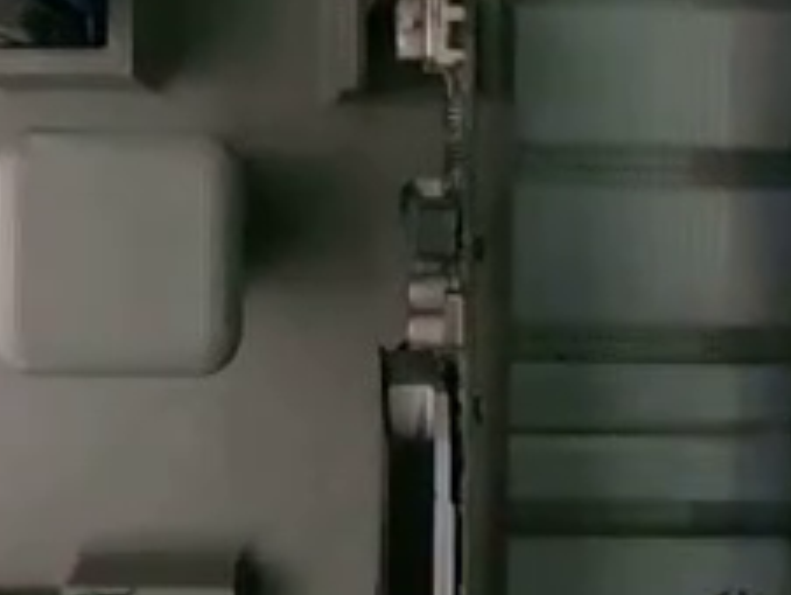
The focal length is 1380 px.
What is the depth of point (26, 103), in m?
0.297
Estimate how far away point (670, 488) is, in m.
0.309
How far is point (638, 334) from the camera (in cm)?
30.8
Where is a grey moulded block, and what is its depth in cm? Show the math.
Location: (113, 222)
Edges: (119, 134), (119, 376)
Apparent size = 376 − 134 = 242 px
Physical size ≈ 2.8 cm
Depth = focal length × physical size / apparent size = 1380 × 2.8 / 242 = 16.0 cm
